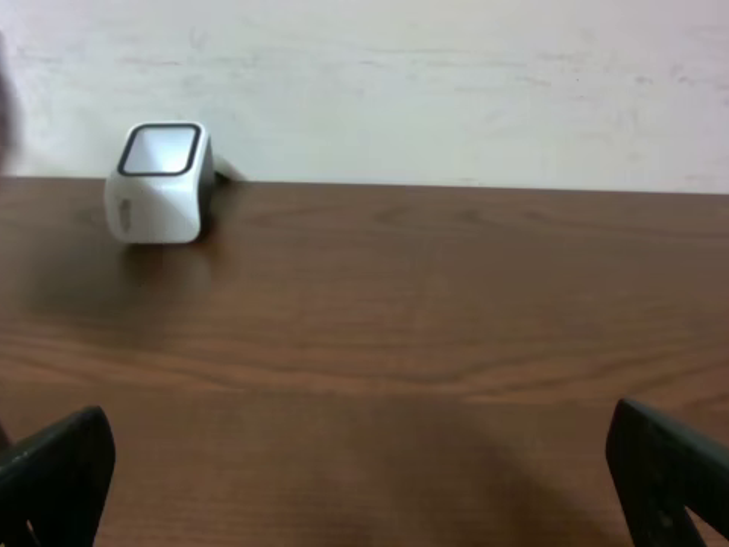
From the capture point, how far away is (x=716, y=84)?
545mm

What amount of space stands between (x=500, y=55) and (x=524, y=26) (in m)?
0.035

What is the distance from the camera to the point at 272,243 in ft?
1.582

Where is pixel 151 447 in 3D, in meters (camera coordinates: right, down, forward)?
(-0.123, 0.100, 0.280)

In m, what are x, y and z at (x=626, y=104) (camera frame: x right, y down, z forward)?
(0.295, -0.191, 0.558)

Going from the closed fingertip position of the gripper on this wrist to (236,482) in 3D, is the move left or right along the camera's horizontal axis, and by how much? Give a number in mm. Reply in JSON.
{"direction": "left", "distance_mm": 66}

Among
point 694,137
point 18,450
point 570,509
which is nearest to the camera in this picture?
point 18,450

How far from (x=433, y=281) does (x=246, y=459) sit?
223mm

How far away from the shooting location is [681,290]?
16.73 inches

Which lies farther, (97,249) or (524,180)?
(524,180)

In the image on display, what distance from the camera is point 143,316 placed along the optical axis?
38.3cm

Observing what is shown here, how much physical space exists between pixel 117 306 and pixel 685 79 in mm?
621

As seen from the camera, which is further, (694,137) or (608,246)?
(694,137)

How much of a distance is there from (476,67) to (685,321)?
32.7 cm

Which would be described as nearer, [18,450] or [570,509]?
[18,450]

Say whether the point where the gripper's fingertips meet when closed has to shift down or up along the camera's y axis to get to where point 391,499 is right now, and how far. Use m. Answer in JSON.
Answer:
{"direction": "down", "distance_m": 0.083}

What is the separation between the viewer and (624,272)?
1.475 ft

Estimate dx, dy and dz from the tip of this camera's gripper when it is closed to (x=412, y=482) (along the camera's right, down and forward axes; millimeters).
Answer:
(28, 78, 171)

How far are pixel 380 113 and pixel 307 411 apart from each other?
1.239 ft

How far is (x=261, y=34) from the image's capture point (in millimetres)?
519

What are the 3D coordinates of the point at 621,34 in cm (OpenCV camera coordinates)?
(27.0, -25.2, 51.9)

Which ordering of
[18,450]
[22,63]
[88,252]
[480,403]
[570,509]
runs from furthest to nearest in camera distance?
[22,63] → [88,252] → [480,403] → [570,509] → [18,450]

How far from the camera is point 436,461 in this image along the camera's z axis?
27.7 cm

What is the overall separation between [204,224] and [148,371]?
0.627 feet

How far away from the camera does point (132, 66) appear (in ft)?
1.766

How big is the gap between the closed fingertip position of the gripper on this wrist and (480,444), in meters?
0.214

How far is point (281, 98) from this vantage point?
556 millimetres
